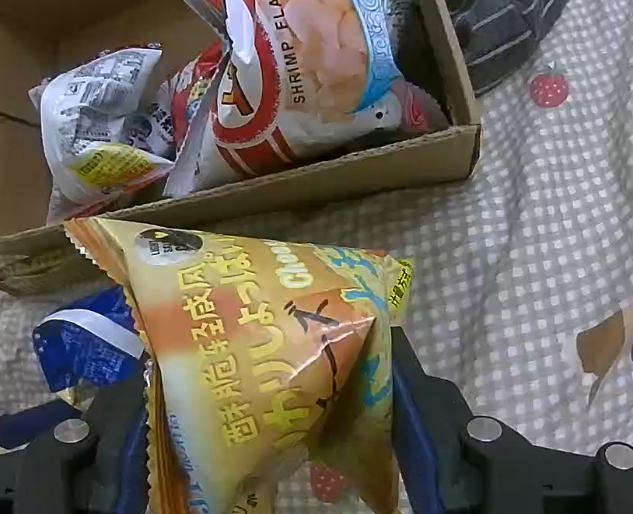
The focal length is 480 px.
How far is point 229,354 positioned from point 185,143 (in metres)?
0.098

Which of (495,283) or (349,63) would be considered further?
(495,283)

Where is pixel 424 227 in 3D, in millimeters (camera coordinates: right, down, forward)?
(48, -13, 209)

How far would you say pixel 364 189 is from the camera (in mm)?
203

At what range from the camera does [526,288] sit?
0.588 ft

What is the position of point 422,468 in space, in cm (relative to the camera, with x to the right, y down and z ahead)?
(1.9, 3.8, 7.8)

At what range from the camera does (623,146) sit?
18.0 cm

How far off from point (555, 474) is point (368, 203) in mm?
164

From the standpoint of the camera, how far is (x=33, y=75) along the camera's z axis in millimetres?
292

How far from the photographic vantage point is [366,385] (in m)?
0.101

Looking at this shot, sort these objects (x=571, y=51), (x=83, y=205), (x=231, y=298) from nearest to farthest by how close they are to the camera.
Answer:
1. (x=231, y=298)
2. (x=571, y=51)
3. (x=83, y=205)

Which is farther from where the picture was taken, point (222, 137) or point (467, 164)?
point (467, 164)

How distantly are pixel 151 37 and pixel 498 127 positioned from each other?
0.763 ft

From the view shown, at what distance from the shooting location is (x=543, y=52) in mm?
211

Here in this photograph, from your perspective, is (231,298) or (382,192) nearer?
(231,298)

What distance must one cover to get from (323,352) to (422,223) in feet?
0.411

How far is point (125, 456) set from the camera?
73mm

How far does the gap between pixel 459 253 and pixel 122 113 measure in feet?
0.599

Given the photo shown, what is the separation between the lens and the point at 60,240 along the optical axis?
0.724 feet

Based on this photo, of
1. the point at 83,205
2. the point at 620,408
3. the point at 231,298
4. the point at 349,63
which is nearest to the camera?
the point at 231,298

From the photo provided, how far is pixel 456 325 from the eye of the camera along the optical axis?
0.191 meters

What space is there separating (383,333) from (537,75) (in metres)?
0.178

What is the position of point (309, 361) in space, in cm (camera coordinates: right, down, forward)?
(-0.1, 2.1, 9.7)
